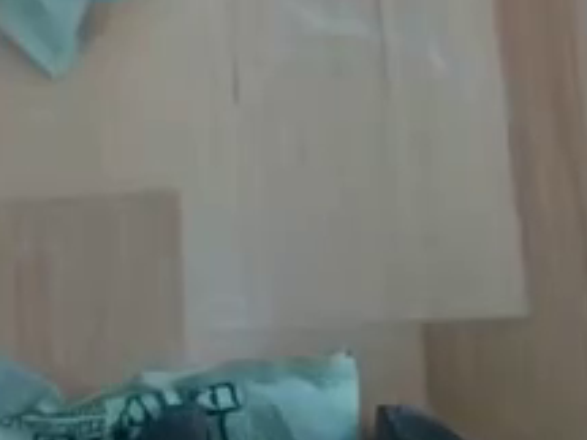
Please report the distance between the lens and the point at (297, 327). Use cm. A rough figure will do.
Roughly 11cm.
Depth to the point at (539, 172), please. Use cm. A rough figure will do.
I'd estimate 12cm.
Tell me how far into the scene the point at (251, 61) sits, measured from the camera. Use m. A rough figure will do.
Maybe 0.12m.
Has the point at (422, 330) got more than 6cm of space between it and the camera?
Yes.
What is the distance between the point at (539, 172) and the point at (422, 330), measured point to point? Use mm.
Just about 25mm.
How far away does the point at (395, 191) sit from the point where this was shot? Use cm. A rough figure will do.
Estimated at 12cm.
